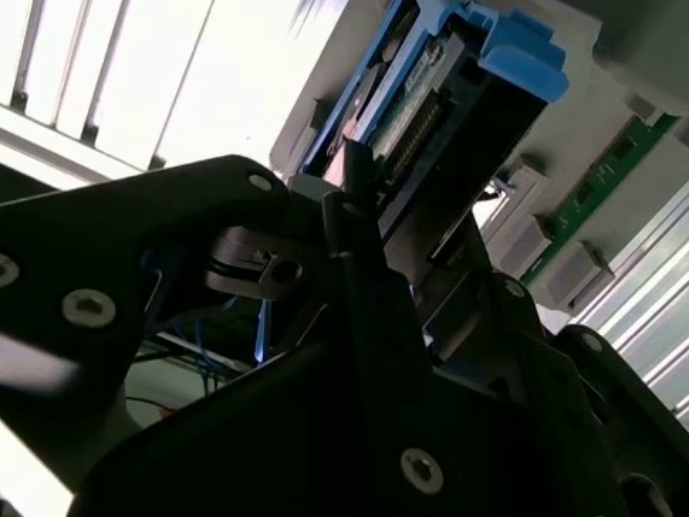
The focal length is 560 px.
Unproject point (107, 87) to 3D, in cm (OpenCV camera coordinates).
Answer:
(-12.7, -9.2, 29.9)

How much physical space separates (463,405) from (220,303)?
0.164 feet

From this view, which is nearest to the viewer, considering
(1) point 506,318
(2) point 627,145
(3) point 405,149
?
(1) point 506,318

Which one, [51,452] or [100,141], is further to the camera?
[100,141]

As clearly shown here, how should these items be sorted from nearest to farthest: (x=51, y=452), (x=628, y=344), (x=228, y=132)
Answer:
(x=51, y=452)
(x=228, y=132)
(x=628, y=344)

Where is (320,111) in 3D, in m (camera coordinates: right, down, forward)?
(-0.012, -0.076, 0.289)

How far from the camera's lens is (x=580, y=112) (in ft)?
0.934

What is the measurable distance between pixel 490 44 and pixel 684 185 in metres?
0.252

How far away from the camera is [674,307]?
0.357 metres

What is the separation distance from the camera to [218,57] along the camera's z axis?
0.940ft

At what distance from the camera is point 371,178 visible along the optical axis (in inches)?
5.33

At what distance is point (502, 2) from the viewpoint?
0.260 metres

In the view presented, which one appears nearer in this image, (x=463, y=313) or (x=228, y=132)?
(x=463, y=313)

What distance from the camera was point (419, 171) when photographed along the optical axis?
0.133 metres

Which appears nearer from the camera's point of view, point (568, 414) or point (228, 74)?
point (568, 414)

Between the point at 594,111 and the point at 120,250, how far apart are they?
27.0 centimetres

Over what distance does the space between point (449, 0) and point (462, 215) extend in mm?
61

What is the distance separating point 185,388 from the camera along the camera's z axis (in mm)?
1383

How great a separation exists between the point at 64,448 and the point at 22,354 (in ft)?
0.040

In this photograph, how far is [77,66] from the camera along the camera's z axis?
29.2 cm

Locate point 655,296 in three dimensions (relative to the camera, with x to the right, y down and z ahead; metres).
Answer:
(0.197, 0.024, 0.353)

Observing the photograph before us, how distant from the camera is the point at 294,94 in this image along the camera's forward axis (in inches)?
11.60

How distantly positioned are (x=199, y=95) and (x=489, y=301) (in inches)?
9.07
